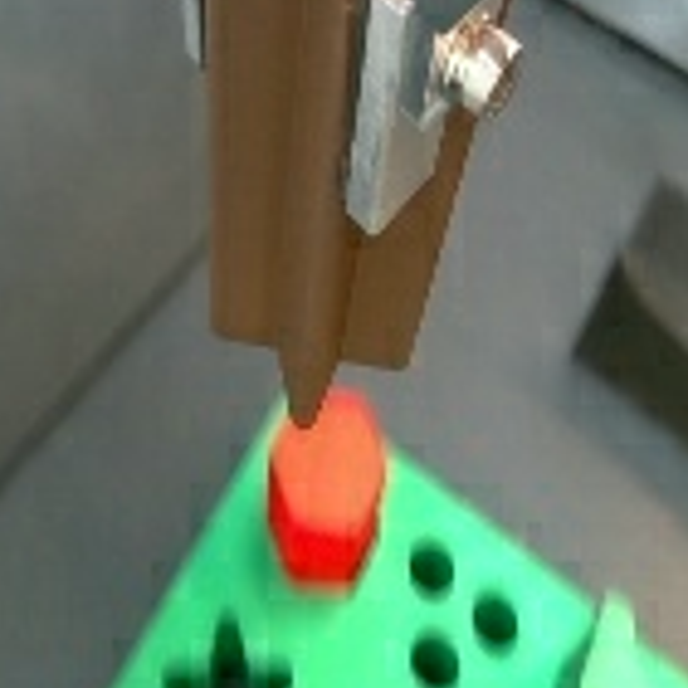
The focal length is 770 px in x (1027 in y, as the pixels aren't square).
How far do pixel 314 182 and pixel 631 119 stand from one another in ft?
1.61

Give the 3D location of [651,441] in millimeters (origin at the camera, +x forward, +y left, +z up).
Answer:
(466, -175, -41)

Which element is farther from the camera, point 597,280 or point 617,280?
point 597,280

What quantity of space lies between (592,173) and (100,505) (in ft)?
1.22

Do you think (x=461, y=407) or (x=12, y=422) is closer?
(x=12, y=422)

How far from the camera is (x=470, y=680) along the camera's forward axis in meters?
0.35

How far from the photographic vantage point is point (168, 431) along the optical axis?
1.429 ft

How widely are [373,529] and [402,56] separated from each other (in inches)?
9.97

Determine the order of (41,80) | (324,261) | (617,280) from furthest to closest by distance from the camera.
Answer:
1. (617,280)
2. (41,80)
3. (324,261)

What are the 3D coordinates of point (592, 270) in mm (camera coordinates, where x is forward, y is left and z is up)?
(514, -160, 37)

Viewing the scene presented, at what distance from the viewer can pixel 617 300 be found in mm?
441

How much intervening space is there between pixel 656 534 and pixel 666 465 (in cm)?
3.4

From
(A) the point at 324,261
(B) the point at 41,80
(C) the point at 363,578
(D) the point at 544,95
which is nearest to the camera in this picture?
(A) the point at 324,261

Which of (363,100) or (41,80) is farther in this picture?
(41,80)

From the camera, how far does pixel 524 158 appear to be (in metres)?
0.55

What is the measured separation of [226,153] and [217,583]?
0.22 metres

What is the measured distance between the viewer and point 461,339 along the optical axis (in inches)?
18.98

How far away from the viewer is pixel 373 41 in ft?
0.38

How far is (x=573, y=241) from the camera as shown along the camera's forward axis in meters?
0.52

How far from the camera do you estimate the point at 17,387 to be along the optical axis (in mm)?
412

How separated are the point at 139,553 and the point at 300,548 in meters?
0.12

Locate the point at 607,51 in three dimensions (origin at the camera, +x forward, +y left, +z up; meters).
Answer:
(0.607, -0.204, 0.172)

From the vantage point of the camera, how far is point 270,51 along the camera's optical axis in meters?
0.14
